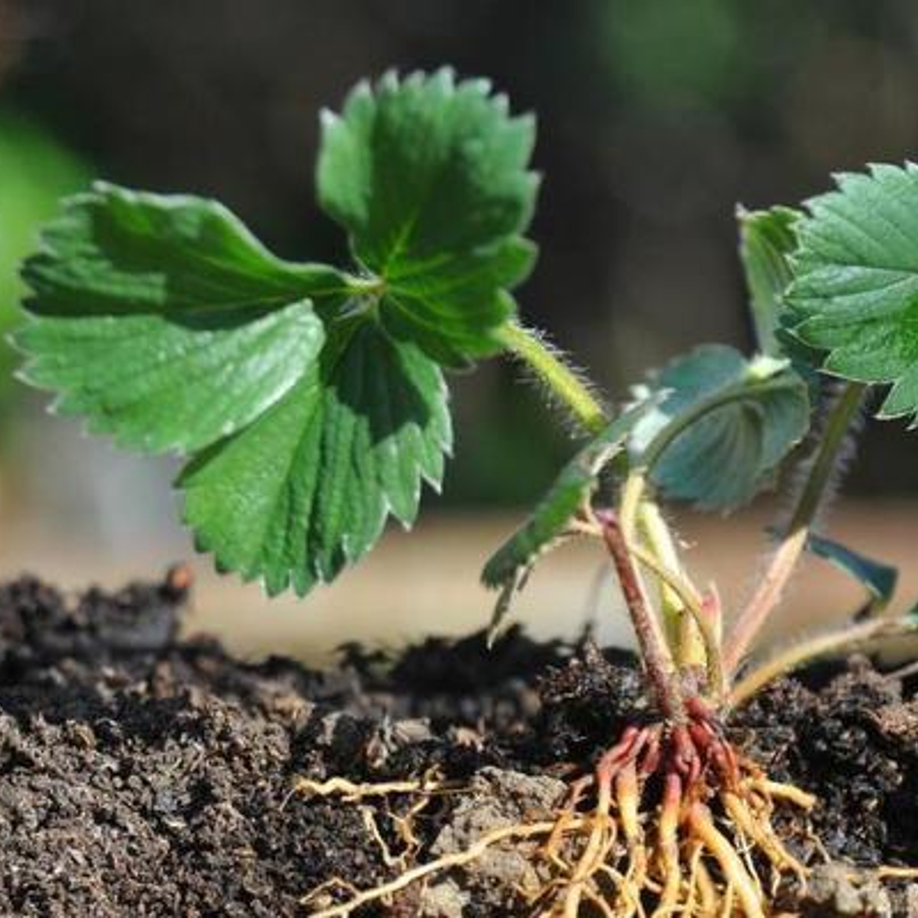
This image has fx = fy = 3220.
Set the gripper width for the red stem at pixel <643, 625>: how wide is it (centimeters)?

0.3 cm.

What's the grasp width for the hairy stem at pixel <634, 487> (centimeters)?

0.3 cm.

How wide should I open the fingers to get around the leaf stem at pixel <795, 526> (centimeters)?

0.3 cm.

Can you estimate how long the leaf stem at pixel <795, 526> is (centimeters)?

4.4 cm.

